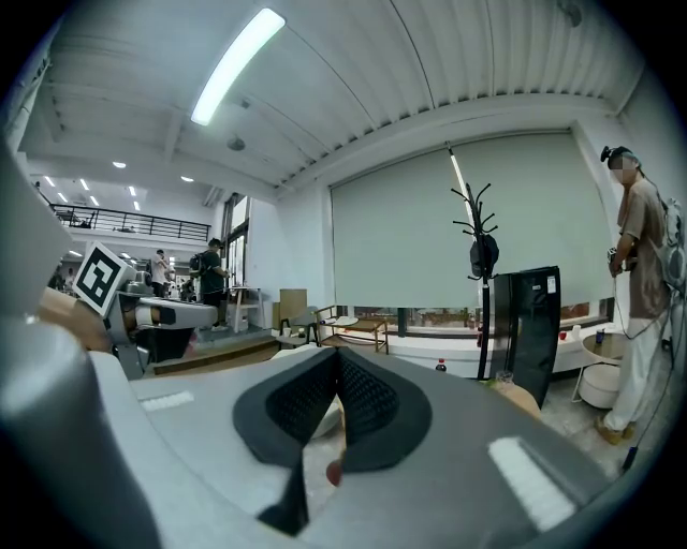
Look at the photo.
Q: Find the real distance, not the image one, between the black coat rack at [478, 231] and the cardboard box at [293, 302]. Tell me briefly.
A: ~229.8 centimeters
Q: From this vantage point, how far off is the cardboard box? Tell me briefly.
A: The depth is 232.1 centimeters.
